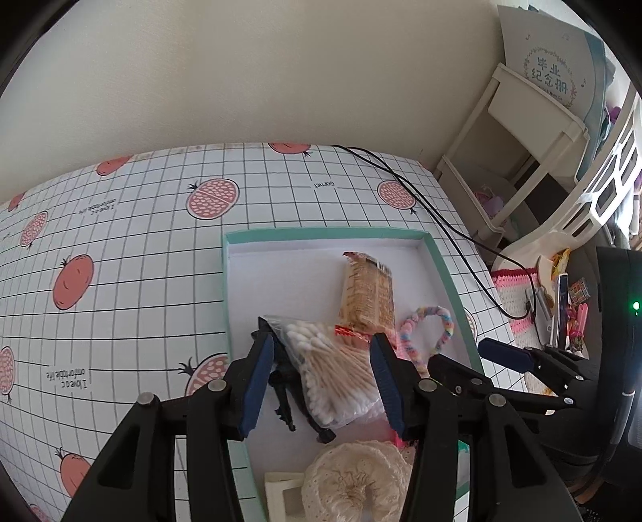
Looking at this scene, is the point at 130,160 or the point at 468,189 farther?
the point at 468,189

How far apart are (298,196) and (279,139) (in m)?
0.18

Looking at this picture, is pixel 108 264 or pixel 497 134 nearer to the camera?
pixel 108 264

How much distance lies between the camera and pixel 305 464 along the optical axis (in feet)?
0.51

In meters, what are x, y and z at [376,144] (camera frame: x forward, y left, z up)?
(0.439, -0.115, 0.266)

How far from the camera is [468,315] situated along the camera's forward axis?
0.27 metres

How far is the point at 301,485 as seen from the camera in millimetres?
124

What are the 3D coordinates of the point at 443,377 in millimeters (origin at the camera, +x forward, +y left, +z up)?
(141, -83, -68)

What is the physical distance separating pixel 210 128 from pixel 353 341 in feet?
1.31

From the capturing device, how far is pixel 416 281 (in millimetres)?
271

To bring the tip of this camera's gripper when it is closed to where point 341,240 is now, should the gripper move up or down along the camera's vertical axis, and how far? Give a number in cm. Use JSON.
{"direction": "up", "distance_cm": 7.2}

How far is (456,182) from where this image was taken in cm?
44.7

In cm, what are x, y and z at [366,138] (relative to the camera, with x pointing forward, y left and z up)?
(42.4, -9.1, 27.0)

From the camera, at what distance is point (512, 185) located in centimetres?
54.9

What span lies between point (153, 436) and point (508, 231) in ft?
2.53

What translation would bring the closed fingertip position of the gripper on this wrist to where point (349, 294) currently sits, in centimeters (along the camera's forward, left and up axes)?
(7.6, -2.5, 1.9)

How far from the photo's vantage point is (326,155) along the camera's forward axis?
355 millimetres

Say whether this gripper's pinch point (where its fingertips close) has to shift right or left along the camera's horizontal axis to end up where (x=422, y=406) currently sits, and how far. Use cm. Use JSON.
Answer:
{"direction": "right", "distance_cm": 3.4}

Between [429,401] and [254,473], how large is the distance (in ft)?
0.53

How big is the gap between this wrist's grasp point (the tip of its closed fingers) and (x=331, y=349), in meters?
0.04

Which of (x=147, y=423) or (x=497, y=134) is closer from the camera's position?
(x=147, y=423)

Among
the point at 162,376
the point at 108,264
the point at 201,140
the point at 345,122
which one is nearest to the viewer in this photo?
the point at 162,376

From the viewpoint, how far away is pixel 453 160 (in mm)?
463

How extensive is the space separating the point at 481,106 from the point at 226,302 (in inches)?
22.34

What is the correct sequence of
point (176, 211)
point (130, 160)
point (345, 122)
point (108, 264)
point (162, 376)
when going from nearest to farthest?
point (162, 376) → point (108, 264) → point (176, 211) → point (130, 160) → point (345, 122)

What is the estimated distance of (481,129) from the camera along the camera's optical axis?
15.30 inches

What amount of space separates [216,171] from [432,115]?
0.42m
